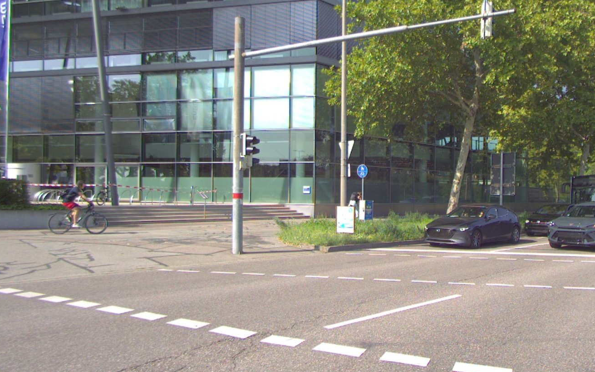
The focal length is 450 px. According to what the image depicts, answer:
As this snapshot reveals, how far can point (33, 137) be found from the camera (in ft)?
137

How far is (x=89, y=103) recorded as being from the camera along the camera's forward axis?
39.2 meters

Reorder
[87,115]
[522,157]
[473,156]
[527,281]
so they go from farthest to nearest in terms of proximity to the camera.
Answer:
[522,157], [473,156], [87,115], [527,281]

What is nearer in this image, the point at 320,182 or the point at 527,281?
the point at 527,281

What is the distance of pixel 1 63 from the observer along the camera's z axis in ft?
68.5

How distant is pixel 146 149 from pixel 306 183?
26874 mm

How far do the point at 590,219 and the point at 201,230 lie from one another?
13.2 meters

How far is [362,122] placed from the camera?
21317mm

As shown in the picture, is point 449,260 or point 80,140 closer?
point 449,260

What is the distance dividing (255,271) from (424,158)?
1317 inches

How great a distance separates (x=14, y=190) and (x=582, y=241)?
68.3ft

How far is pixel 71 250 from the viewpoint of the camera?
470 inches

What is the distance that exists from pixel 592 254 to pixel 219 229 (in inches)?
495

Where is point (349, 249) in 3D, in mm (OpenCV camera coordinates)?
(1555, 1795, 13024)

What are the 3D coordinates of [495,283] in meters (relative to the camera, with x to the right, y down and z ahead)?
(3.57, 1.70, 7.71)

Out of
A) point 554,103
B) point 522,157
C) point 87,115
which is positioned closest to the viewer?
point 554,103

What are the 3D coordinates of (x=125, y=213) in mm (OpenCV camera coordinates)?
(-7869, 1223, 21631)

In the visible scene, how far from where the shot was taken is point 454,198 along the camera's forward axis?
20.8m

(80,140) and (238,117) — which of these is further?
(80,140)

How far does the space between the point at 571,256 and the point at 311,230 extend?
304 inches

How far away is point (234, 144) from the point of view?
41.1 feet

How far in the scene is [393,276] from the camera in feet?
28.1

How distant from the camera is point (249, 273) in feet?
30.1
